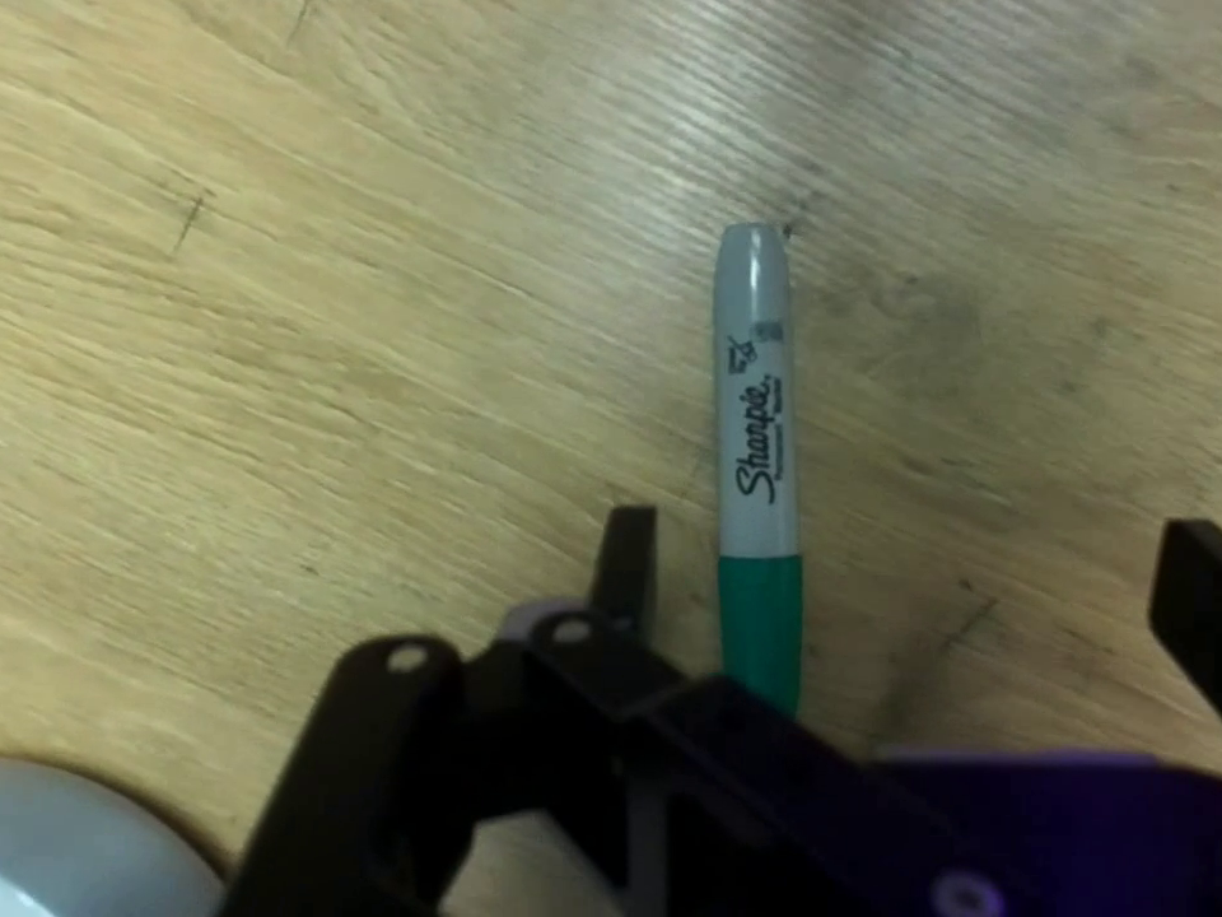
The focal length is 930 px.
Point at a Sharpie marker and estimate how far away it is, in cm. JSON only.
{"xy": [759, 564], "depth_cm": 24.3}
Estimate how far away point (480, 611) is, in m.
0.258
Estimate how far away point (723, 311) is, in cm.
24.4
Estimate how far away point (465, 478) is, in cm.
25.6
